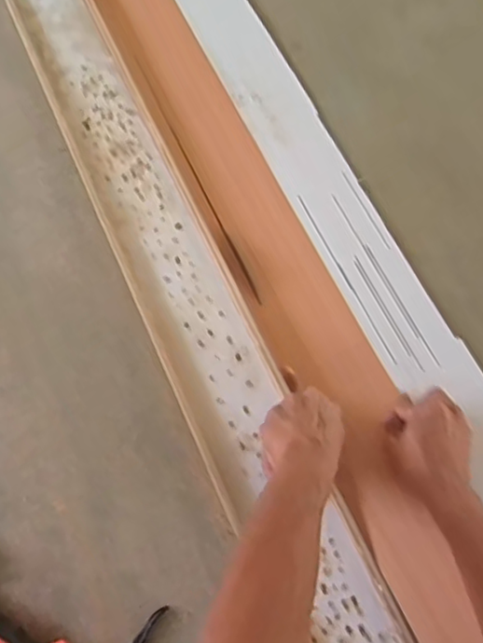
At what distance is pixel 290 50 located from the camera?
90.8cm

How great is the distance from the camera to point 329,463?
1.743 ft

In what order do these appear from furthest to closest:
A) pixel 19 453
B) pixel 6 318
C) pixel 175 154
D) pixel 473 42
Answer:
pixel 473 42
pixel 175 154
pixel 6 318
pixel 19 453

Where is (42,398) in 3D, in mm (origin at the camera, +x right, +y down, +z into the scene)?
(-220, 86, 671)

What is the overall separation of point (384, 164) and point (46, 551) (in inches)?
24.43

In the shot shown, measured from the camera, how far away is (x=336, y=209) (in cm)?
79.6

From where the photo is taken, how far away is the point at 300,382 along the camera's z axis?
2.223 ft

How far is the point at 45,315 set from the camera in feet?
2.347

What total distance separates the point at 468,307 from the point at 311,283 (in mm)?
183

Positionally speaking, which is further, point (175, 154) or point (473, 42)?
point (473, 42)

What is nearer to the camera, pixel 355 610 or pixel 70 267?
pixel 355 610

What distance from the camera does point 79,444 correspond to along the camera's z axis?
2.139ft

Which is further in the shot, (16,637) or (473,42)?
(473,42)

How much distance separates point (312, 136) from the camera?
2.772ft

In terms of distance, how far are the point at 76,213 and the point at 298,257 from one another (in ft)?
0.916

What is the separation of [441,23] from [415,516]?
684 mm

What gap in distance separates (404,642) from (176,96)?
27.77 inches

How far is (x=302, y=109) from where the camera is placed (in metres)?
0.862

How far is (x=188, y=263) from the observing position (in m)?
0.739

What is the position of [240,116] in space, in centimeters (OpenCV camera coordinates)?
(-0.3, -27.1, 84.7)

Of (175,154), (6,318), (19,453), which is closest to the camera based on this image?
(19,453)

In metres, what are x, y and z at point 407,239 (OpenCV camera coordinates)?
(0.203, -0.098, 0.781)

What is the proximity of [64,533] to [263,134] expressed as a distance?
55.6cm
